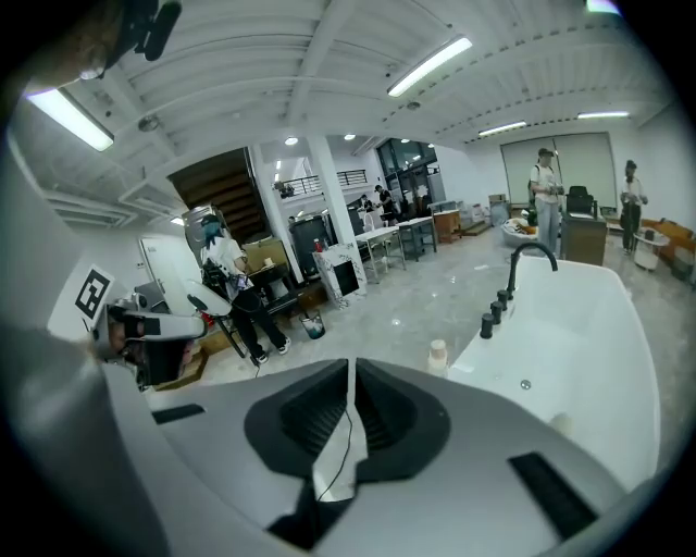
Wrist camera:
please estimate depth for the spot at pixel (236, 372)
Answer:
144.9 centimetres.
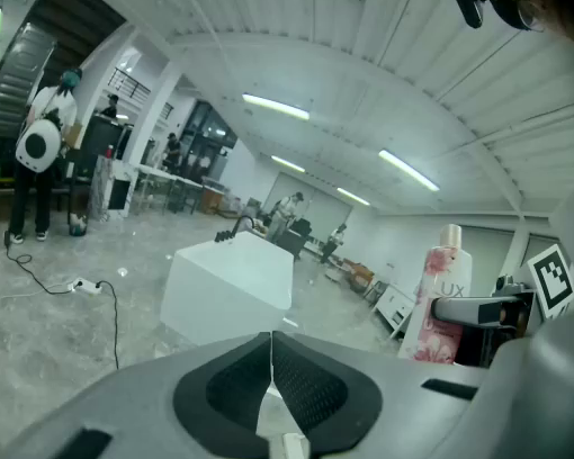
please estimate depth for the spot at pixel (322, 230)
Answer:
558.0 centimetres.
